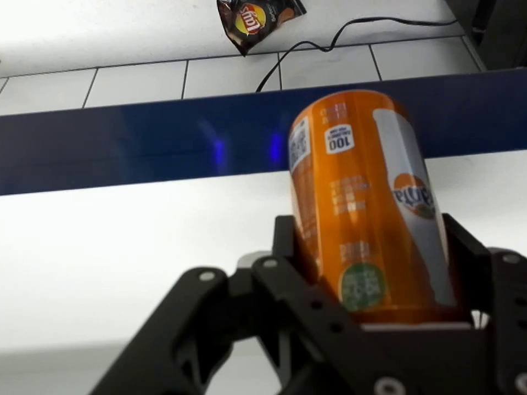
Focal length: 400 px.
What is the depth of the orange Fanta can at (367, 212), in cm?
14.2
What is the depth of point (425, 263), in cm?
12.3
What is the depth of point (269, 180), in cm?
22.9
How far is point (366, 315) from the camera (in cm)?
11.4
